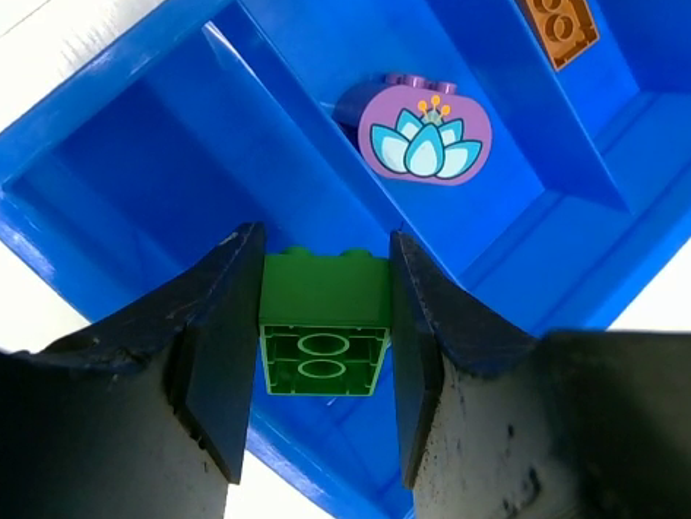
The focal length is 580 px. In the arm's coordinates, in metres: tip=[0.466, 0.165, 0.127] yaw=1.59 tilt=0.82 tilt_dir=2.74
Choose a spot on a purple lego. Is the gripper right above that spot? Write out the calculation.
Purple lego: pixel (422, 133)
Spot straight below the gripper: (325, 243)
Error right in the picture ≈ 0.070 m
Error up in the picture ≈ 0.022 m
Picture right, in the arm's axes = (cos(yaw), sin(yaw)) = (cos(1.59), sin(1.59)) = (-0.019, 1.000)
Picture up, in the arm's axes = (-sin(yaw), cos(yaw)) = (-1.000, -0.019)
Move = error right * picture right + error up * picture up = 0.070 * (-0.019, 1.000) + 0.022 * (-1.000, -0.019) = (-0.023, 0.070) m
New position = tip + move = (0.466, 0.165) + (-0.023, 0.070) = (0.443, 0.235) m
Length of the move = sqrt((-0.023)^2 + 0.070^2) = 0.074 m
Lined up (within 0.02 m)? 0.074 >= 0.02, so no
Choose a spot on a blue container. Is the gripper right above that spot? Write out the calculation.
Blue container: pixel (200, 130)
Spot straight below the gripper: (325, 243)
Error right in the picture ≈ -0.015 m
Error up in the picture ≈ 0.022 m
Picture right, in the arm's axes = (cos(yaw), sin(yaw)) = (cos(1.59), sin(1.59)) = (-0.019, 1.000)
Picture up, in the arm's axes = (-sin(yaw), cos(yaw)) = (-1.000, -0.019)
Move = error right * picture right + error up * picture up = -0.015 * (-0.019, 1.000) + 0.022 * (-1.000, -0.019) = (-0.022, -0.015) m
New position = tip + move = (0.466, 0.165) + (-0.022, -0.015) = (0.444, 0.150) m
Length of the move = sqrt((-0.022)^2 + (-0.015)^2) = 0.027 m
Lined up (within 0.02 m)? 0.027 >= 0.02, so no
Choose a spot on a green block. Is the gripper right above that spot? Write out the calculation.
Green block: pixel (325, 312)
Spot straight below the gripper: (325, 243)
Error right in the picture ≈ -0.007 m
Error up in the picture ≈ -0.012 m
Picture right, in the arm's axes = (cos(yaw), sin(yaw)) = (cos(1.59), sin(1.59)) = (-0.019, 1.000)
Picture up, in the arm's axes = (-sin(yaw), cos(yaw)) = (-1.000, -0.019)
Move = error right * picture right + error up * picture up = -0.007 * (-0.019, 1.000) + (-0.012) * (-1.000, -0.019) = (0.012, -0.007) m
New position = tip + move = (0.466, 0.165) + (0.012, -0.007) = (0.478, 0.158) m
Length of the move = sqrt(0.012^2 + (-0.007)^2) = 0.014 m
Lined up (within 0.02 m)? 0.014 < 0.02, so yes
